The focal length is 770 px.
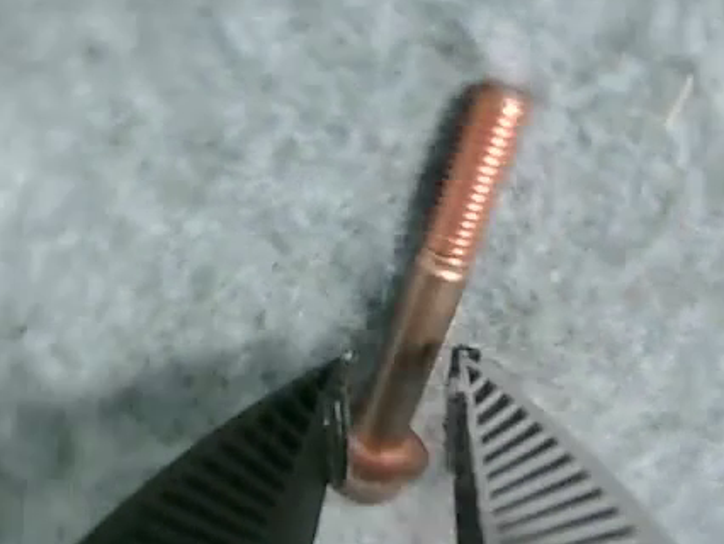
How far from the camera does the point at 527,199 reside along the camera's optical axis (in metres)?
0.121

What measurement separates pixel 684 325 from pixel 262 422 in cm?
7.5

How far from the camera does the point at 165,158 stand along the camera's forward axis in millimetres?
116

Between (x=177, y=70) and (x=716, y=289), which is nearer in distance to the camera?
(x=177, y=70)

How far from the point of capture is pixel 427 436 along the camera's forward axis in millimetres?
139

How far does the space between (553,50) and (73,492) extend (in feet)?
0.389

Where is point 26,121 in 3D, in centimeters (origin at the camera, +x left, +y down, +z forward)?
(4.9, -2.2, 11.2)

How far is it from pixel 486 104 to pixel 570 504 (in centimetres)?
5.5

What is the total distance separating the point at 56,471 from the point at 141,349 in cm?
3.4

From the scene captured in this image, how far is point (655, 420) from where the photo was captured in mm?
145

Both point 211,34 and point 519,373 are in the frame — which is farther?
point 519,373

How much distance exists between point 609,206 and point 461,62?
34 mm

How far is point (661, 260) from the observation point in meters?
0.127

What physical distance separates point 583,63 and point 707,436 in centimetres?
8.0

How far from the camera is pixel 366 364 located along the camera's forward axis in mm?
136

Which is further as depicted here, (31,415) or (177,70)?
(31,415)

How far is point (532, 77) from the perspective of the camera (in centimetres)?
11.1

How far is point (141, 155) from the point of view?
0.115m

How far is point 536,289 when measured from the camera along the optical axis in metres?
0.129

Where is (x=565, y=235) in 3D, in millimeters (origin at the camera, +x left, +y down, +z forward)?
(-33, -6, 124)

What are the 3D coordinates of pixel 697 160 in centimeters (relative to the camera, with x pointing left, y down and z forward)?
(-5.2, -1.7, 11.8)
